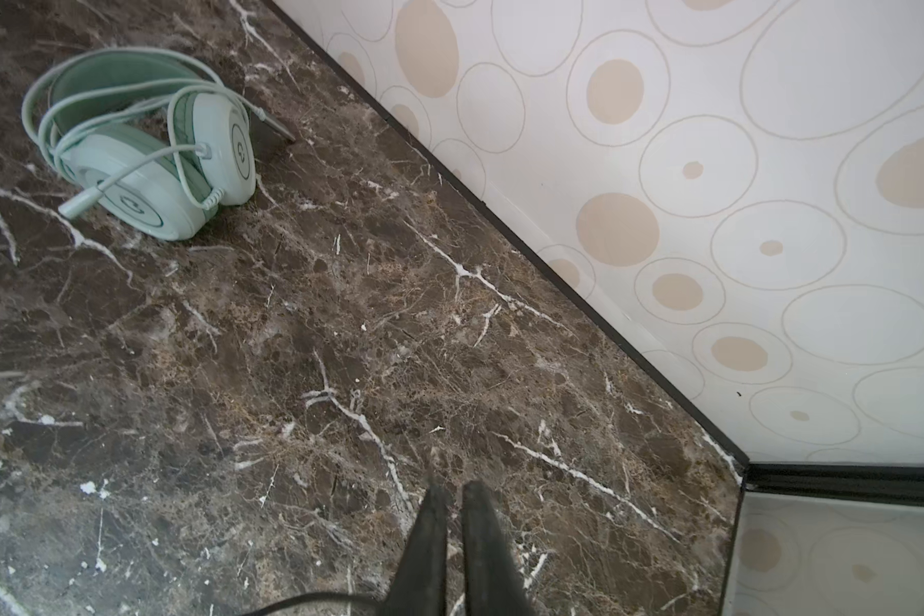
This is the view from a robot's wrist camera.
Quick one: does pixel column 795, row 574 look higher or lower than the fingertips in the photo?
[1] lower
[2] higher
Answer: 1
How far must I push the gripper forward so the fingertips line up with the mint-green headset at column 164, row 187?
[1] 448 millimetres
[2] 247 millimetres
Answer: 2
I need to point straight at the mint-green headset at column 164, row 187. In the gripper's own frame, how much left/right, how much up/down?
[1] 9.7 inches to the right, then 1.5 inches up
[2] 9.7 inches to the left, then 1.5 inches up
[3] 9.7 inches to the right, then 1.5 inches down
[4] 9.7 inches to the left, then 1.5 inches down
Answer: 2
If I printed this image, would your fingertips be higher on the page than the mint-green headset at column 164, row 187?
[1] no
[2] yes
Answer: 1
